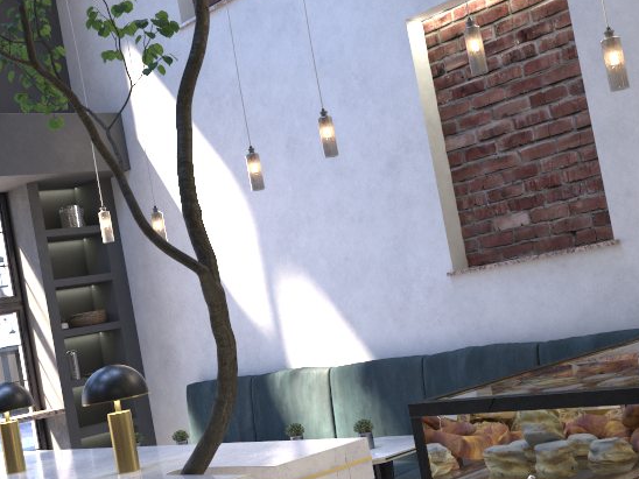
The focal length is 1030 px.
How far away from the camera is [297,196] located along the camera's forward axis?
7328 mm

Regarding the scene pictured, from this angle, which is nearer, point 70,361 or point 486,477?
point 486,477

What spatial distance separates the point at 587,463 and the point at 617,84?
2.69 meters

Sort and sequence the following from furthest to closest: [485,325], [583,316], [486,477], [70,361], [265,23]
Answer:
[70,361] → [265,23] → [485,325] → [583,316] → [486,477]

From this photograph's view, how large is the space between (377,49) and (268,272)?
1.93 meters

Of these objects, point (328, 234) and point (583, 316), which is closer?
point (583, 316)

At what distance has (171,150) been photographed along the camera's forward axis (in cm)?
842

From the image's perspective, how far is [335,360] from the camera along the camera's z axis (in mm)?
7196

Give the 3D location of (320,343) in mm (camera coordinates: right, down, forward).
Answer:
(5, 734, 7295)

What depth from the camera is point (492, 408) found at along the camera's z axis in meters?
2.07

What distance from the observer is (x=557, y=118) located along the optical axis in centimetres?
584

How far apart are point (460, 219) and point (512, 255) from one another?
450mm

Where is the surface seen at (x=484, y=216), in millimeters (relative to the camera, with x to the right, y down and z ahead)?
(1007, -142, 6293)

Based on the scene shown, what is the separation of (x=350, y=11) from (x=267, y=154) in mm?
1292

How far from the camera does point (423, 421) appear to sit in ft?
7.28

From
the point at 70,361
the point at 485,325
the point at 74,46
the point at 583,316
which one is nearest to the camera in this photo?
the point at 583,316

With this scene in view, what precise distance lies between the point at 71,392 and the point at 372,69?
3.86 metres

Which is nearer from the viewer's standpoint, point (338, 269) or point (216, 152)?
point (338, 269)

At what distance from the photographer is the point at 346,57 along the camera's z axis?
6.84 meters

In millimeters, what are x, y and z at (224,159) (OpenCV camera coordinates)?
(-725, -614, 7920)

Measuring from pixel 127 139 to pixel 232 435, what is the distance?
2755 mm

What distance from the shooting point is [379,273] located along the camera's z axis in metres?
6.79

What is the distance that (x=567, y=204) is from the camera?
230 inches
